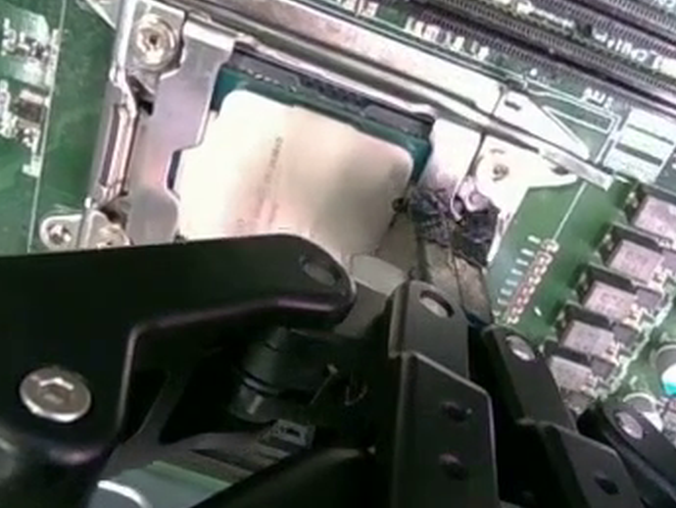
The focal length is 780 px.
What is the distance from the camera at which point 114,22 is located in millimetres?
151

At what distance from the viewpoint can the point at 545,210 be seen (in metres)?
0.160

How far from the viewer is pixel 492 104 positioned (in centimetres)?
14.9

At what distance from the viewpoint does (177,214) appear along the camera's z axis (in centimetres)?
16.2

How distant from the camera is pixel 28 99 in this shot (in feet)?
0.528

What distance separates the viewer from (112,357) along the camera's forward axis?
8.0 cm

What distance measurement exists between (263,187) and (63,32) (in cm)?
4.8

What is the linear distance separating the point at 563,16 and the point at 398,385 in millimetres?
83

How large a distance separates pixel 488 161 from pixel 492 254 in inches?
0.90

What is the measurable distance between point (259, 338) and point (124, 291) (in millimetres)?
22

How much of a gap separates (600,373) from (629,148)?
5.5 centimetres

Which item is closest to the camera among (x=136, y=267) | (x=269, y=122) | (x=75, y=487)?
(x=75, y=487)

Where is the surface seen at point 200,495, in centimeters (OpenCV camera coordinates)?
(-3.6, 6.4, 20.5)

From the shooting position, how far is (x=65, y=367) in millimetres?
75

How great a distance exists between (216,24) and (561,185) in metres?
0.074

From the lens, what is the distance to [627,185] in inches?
6.13

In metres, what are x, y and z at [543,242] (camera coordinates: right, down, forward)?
(0.043, -0.002, 0.163)

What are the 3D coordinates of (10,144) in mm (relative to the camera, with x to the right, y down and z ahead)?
(-68, -23, 167)

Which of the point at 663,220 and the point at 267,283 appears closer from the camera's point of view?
the point at 267,283

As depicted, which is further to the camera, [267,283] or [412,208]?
[412,208]

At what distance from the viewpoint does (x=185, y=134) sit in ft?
0.505

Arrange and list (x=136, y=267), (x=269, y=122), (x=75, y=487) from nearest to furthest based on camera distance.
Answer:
1. (x=75, y=487)
2. (x=136, y=267)
3. (x=269, y=122)

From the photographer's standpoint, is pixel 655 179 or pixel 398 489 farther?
pixel 655 179
